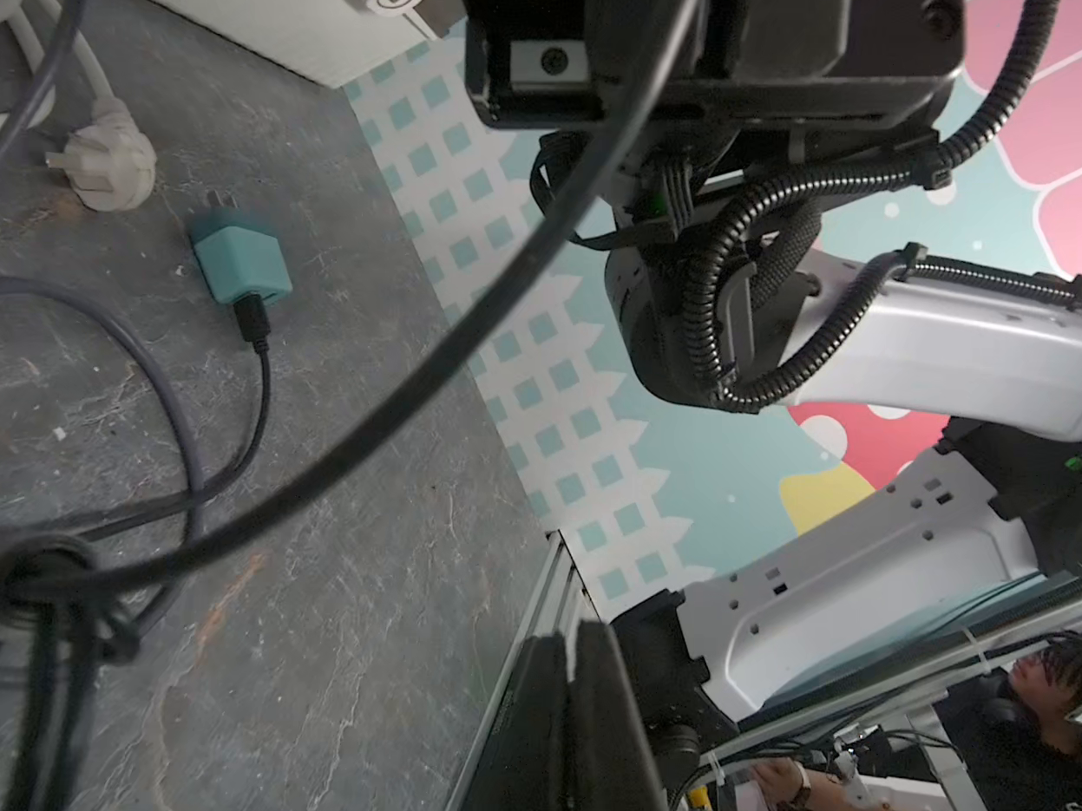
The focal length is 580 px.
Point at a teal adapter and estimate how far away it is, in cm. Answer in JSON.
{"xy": [239, 257], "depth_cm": 30.8}
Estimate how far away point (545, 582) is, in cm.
59.9
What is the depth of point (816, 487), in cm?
66.5
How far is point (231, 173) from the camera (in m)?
0.383
